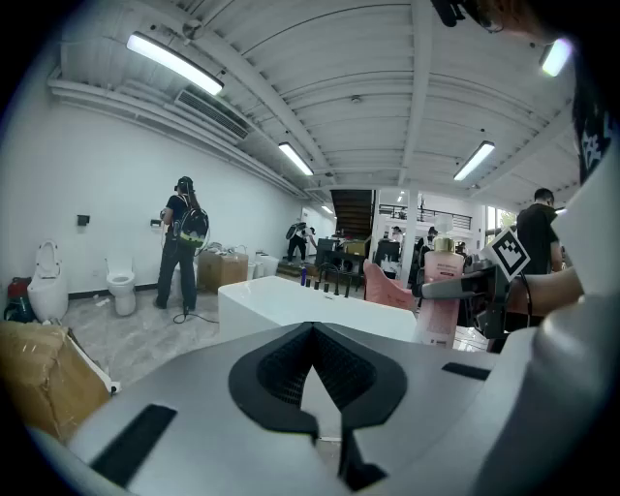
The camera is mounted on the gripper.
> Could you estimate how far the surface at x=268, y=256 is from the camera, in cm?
~390.2 centimetres.
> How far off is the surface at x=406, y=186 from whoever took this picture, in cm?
~314.6 centimetres.
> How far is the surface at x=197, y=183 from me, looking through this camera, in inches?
~86.9 inches.
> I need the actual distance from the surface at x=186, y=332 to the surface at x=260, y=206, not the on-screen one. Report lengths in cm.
~333.6 centimetres.
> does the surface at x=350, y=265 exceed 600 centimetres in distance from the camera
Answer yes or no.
No.
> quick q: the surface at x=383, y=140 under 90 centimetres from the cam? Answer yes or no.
No.
